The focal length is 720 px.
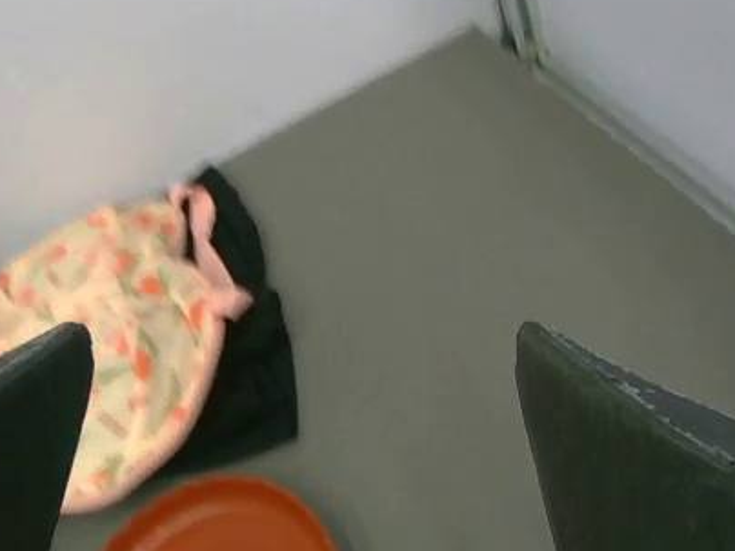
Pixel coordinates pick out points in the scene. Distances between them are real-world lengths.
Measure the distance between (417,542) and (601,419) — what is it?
293 millimetres

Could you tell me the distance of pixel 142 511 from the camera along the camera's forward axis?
16.62 inches

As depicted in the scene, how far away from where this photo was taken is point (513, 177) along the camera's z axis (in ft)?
1.733

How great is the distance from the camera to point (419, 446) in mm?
413

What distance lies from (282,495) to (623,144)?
1.093 ft

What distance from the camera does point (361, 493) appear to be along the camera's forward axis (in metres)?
0.405

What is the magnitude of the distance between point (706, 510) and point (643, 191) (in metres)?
0.431

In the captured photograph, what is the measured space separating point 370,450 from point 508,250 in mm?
164

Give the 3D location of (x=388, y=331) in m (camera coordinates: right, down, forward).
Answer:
(0.013, 0.037, 0.473)

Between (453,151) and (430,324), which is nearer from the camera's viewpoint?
(430,324)

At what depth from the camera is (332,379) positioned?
464 millimetres

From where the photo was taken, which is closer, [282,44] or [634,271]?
[634,271]

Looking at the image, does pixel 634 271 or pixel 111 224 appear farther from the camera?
pixel 111 224

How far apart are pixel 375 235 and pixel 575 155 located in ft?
0.511

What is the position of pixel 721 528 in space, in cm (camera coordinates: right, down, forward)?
(3.7, 2.7, 7.9)

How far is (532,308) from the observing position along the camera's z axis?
1.469 feet

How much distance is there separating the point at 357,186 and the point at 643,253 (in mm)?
230

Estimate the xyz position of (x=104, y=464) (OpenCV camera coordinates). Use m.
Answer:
(-0.158, 0.114, 0.423)

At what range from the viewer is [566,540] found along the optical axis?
0.124 metres

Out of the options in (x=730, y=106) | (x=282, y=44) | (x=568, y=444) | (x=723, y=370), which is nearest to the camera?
(x=568, y=444)

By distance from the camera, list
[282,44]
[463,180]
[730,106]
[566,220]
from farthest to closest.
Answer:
[282,44] → [463,180] → [566,220] → [730,106]

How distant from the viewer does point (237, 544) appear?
40.5 centimetres

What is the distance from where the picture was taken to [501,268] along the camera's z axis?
0.476 m
